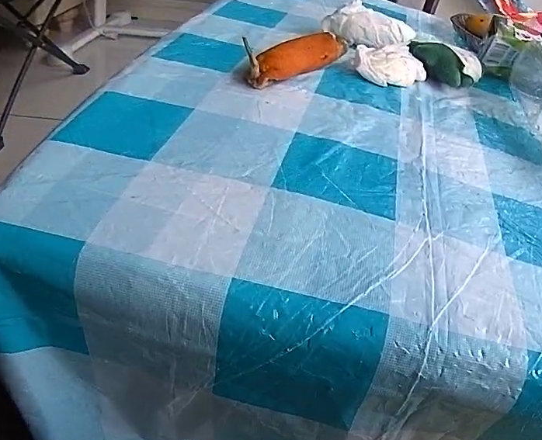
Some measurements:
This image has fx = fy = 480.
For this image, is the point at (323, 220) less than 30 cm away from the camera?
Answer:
Yes
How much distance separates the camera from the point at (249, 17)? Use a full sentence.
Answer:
The camera sees the point at (249, 17) at a depth of 40 cm.
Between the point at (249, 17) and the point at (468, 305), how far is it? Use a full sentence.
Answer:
The point at (468, 305) and the point at (249, 17) are 33 cm apart.
